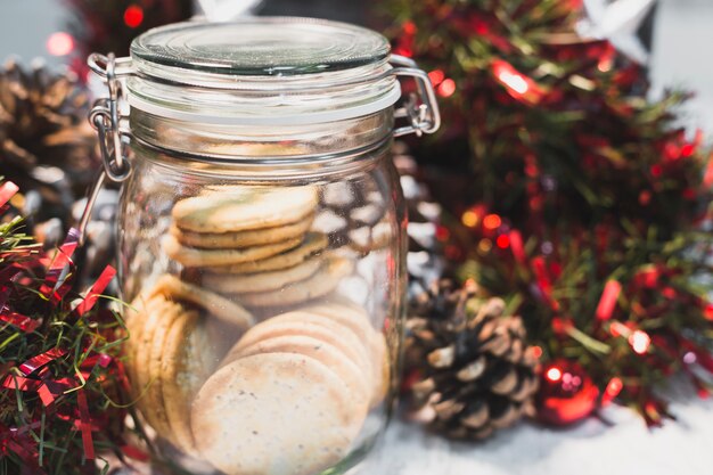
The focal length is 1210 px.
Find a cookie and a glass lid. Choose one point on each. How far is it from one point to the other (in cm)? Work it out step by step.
Cookie: at (185, 375), depth ≈ 45.1 cm
Glass lid: at (261, 47), depth ≈ 46.7 cm
Difference in the image plane ≈ 12.8 cm
Depth difference = 46.7 - 45.1 = 1.6 cm
Total distance = √(difference in the image plane² + depth difference²) = √(12.8² + 1.6²) = 12.9 cm
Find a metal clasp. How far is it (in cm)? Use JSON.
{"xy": [106, 130], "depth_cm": 45.8}
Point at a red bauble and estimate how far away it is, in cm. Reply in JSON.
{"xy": [565, 393], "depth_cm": 51.5}
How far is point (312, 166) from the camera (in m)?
0.443
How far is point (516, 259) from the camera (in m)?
0.545
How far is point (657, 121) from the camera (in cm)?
56.3
